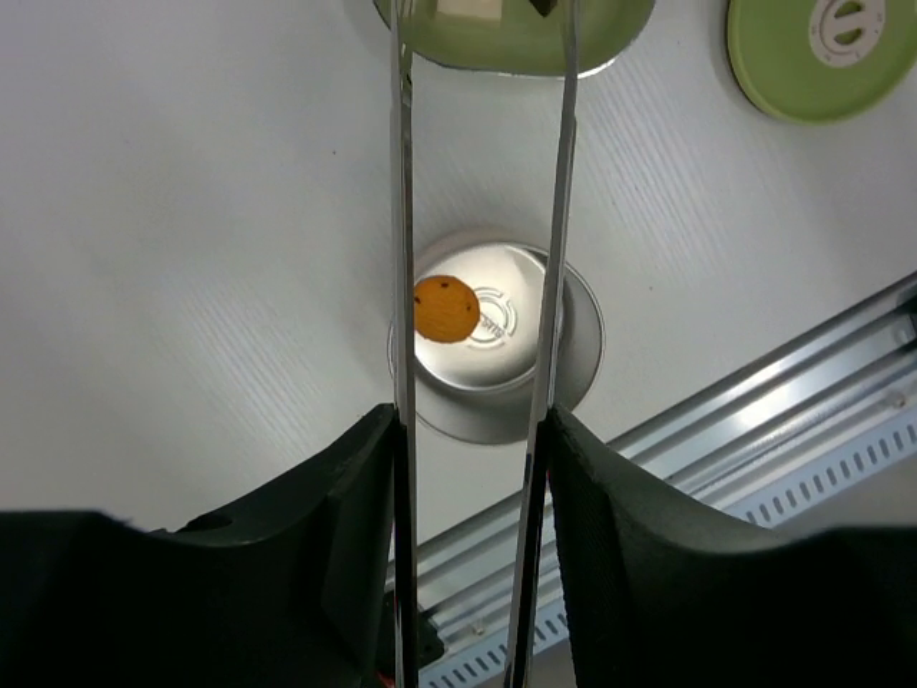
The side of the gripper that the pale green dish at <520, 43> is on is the right.
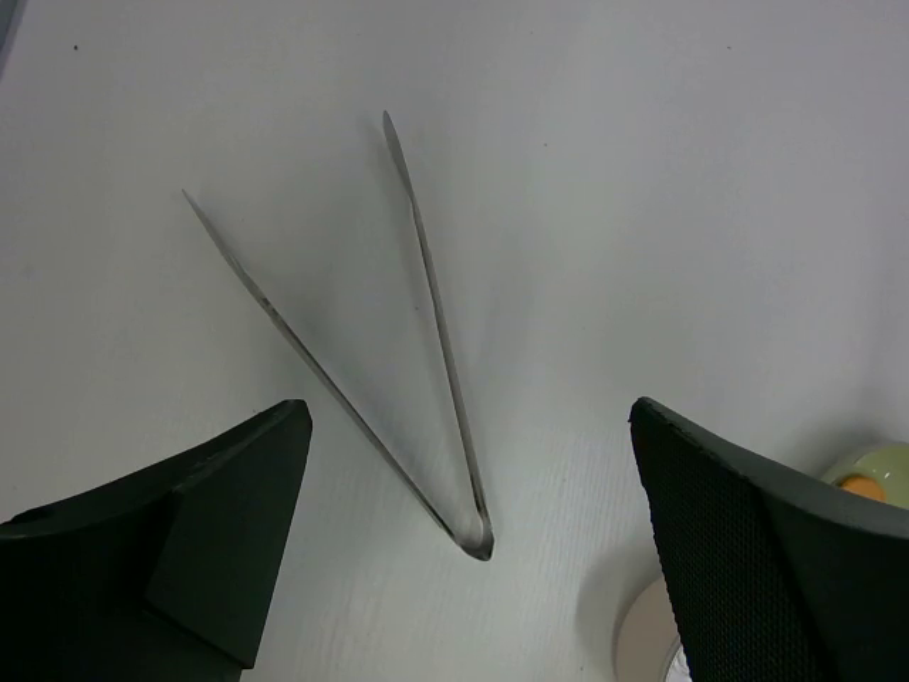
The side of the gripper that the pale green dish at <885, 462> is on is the right.
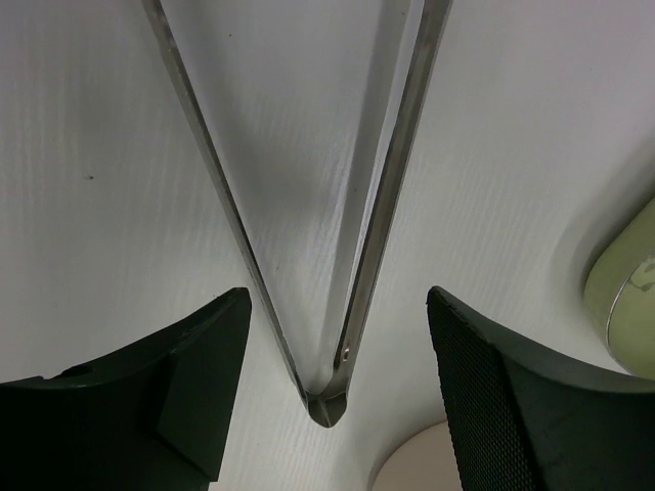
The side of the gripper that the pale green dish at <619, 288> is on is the right.
